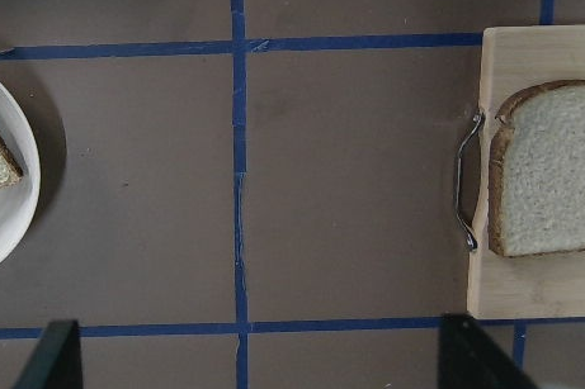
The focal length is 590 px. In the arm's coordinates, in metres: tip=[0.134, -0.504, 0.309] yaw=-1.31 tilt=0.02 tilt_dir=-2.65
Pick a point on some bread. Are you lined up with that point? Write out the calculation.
Bread: at (552, 159)
Spot straight below the gripper: (226, 140)
Error right in the image ≈ 0.247 m
Error up in the image ≈ -0.016 m
Image right, in the arm's axes = (cos(yaw), sin(yaw)) = (cos(-1.31), sin(-1.31)) = (0.258, -0.966)
Image up, in the arm's axes = (-sin(yaw), cos(yaw)) = (0.966, 0.258)
Move = error right · image right + error up · image up = 0.247 · (0.258, -0.966) + (-0.016) · (0.966, 0.258) = (0.048, -0.243) m
Target = tip + move = (0.134, -0.504) + (0.048, -0.243) = (0.182, -0.747) m
Distance to move = √(0.048² + (-0.243)²) = 0.248 m
Lined up (within 0.02 m)? 0.248 ≥ 0.02, so no
